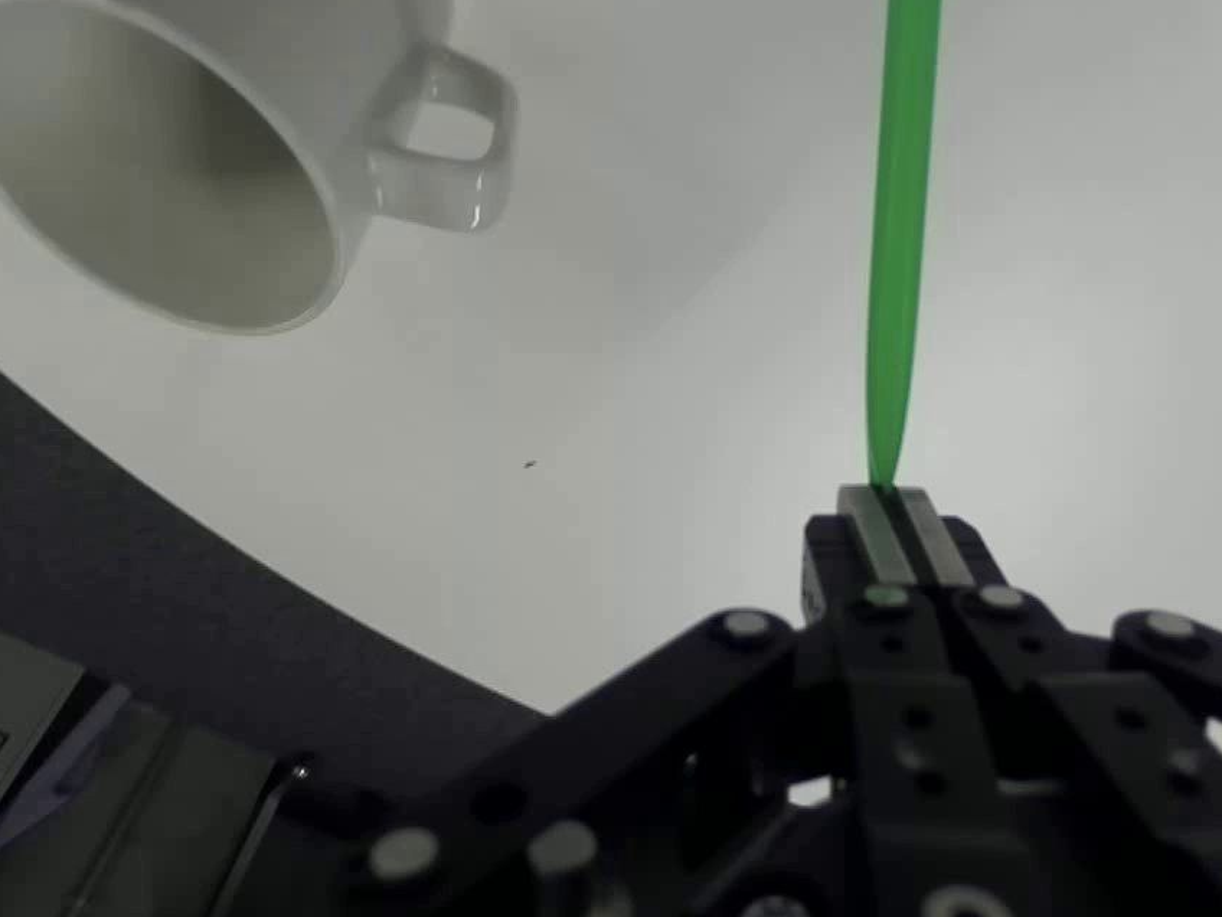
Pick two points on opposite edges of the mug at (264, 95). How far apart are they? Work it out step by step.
Real size ≈ 12.4 cm
Edge pixels: (24, 218), (451, 1)
Size in the image = √((451 − 24)² + (218 − 1)²) = 479 px
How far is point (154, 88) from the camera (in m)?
0.26
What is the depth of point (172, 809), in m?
2.84
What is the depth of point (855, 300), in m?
0.34
